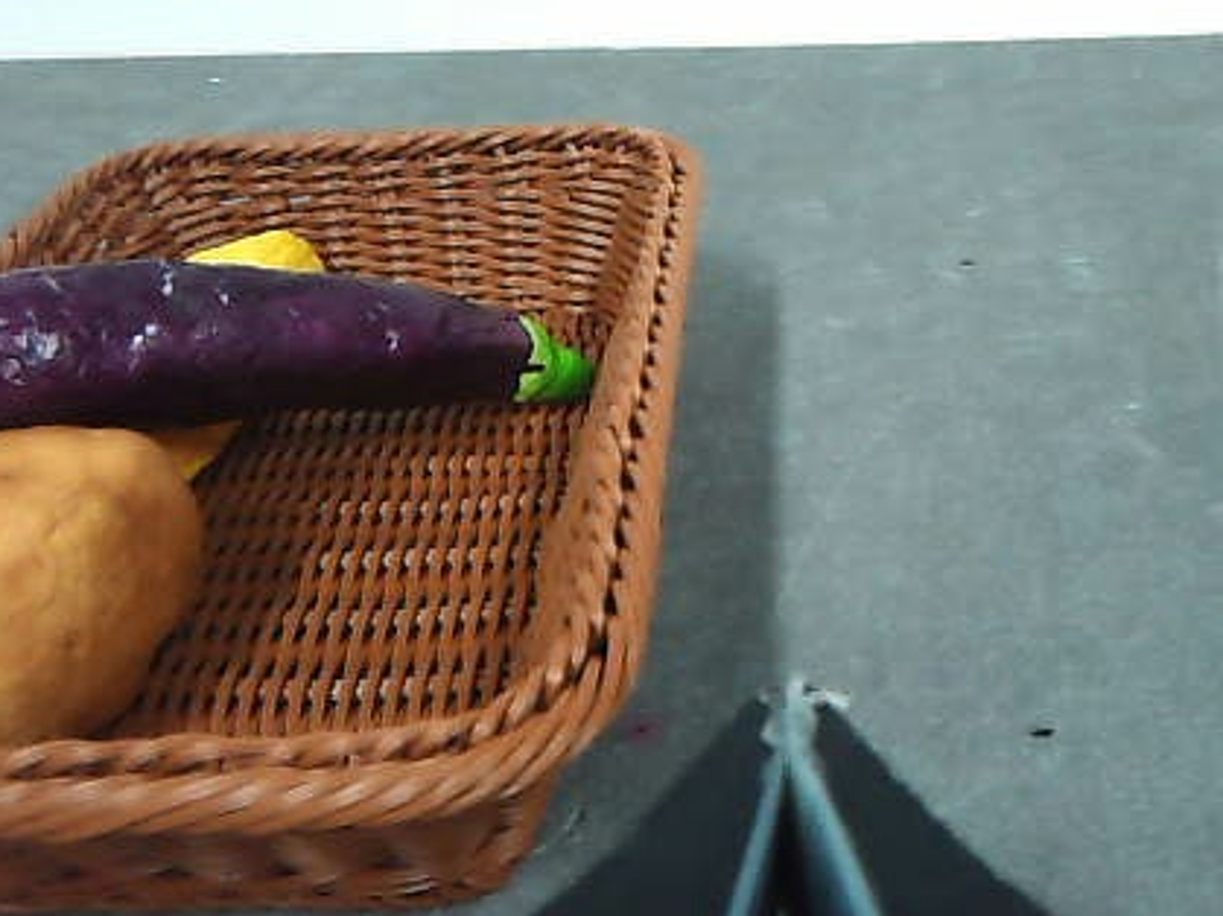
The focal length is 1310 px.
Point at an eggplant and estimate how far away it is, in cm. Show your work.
Location: (94, 342)
Endpoints: (241, 267), (244, 416)
Apparent span = sqrt((244 - 241)^2 + (416 - 267)^2) = 149 px
Physical span: about 3.5 cm
Depth = focal length * physical span / apparent span = 1310 * 3.5 / 149 = 30.8 cm
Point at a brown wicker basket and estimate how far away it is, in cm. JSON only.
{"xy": [418, 622], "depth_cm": 30.8}
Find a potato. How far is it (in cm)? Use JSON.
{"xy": [24, 570], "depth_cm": 24.6}
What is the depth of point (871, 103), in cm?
63.4
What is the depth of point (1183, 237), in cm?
49.7
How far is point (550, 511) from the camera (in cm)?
34.3
